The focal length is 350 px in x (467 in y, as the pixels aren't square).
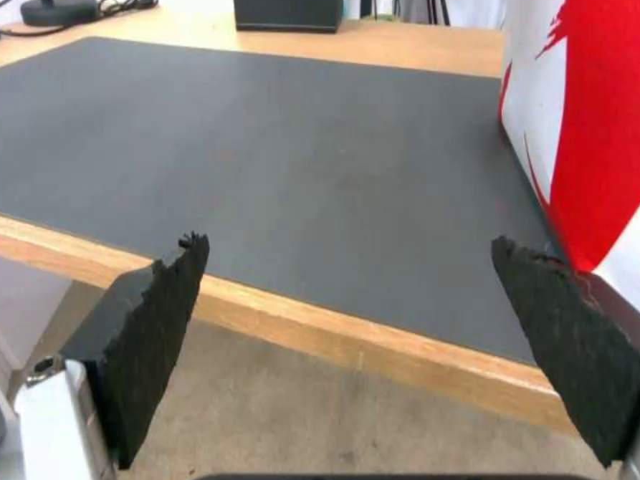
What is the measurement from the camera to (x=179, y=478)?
93.9cm

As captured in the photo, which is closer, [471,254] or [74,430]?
[74,430]

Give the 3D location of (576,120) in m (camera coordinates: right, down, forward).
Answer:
(0.162, -0.057, 0.215)

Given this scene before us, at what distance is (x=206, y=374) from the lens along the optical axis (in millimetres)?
1104

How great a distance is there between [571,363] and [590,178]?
0.499 ft

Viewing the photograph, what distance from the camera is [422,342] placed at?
214 mm

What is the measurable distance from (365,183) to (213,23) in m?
0.616

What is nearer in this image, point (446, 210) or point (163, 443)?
point (446, 210)

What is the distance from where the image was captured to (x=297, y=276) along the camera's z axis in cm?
24.9

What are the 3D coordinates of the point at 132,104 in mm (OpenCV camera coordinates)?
(-226, -123, 421)

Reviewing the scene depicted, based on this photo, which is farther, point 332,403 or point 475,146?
point 332,403

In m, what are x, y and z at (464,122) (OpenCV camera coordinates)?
(0.170, -0.104, 0.406)

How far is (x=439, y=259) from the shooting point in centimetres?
26.0

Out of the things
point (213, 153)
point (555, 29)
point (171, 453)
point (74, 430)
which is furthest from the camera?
point (171, 453)

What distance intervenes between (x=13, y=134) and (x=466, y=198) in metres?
0.472

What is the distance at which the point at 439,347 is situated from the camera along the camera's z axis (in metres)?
0.211

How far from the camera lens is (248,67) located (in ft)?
1.632

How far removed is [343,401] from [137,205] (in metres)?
0.859

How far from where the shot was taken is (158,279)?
0.099 metres

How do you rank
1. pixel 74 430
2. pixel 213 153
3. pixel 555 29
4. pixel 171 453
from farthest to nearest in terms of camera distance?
pixel 171 453 → pixel 213 153 → pixel 555 29 → pixel 74 430

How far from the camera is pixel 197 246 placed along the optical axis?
0.405ft

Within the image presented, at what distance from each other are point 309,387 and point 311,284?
0.877 metres

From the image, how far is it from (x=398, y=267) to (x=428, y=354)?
0.060m
